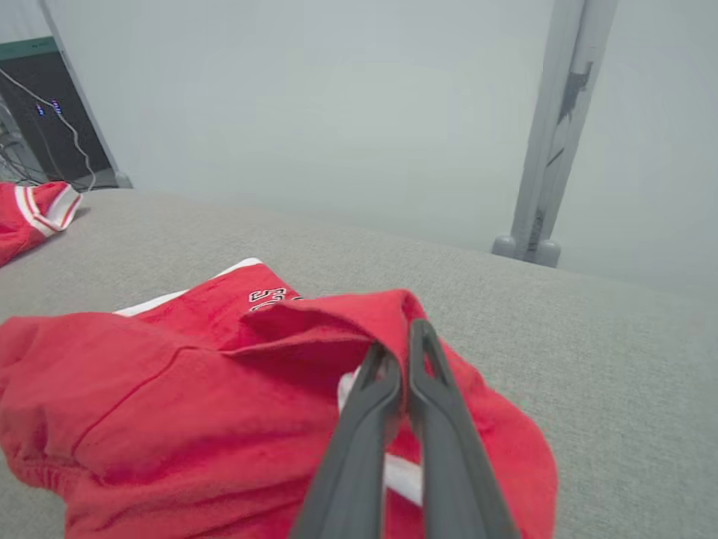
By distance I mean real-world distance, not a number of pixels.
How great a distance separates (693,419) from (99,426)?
0.293 meters

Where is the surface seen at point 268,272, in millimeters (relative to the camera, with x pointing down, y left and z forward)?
(3, 70, 298)

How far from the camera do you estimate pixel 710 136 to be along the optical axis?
16.88 inches

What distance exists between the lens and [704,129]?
42.9 cm

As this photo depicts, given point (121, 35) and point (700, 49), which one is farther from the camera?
point (121, 35)

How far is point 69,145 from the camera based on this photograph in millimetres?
1689

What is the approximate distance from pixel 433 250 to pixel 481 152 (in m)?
0.289

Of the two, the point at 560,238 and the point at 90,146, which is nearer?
the point at 560,238

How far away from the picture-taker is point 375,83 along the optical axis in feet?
1.982

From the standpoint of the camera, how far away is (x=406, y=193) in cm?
67.9

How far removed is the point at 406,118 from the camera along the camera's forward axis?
607mm

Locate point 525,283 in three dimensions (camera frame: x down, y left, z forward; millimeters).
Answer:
(12, -146, 312)

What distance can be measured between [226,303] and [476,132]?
0.469m

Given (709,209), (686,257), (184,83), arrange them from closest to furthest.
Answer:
1. (709,209)
2. (686,257)
3. (184,83)

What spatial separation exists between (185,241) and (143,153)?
0.683 m

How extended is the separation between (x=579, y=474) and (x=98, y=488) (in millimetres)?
211

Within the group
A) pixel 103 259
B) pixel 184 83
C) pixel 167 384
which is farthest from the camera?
pixel 184 83

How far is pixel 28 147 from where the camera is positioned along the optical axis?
1.568m

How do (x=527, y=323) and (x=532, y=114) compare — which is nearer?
(x=527, y=323)

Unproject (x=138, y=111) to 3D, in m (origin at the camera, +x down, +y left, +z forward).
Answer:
(-0.343, 0.479, 0.877)

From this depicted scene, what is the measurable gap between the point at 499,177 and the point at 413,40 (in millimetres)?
236

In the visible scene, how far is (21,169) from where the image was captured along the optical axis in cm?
167.3

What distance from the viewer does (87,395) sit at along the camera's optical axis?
153mm
